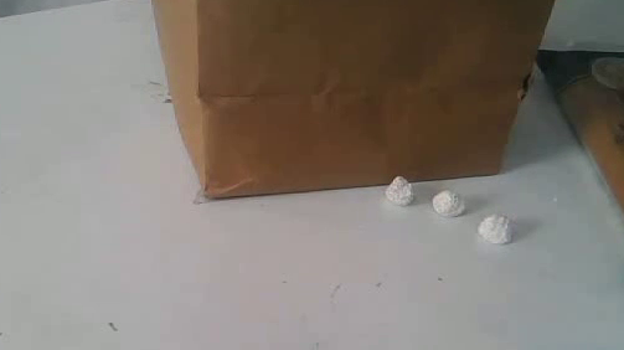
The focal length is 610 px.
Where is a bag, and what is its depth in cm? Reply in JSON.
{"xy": [310, 87], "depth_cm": 35.8}
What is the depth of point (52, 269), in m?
0.360
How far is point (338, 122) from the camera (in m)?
0.379
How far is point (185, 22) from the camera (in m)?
0.350
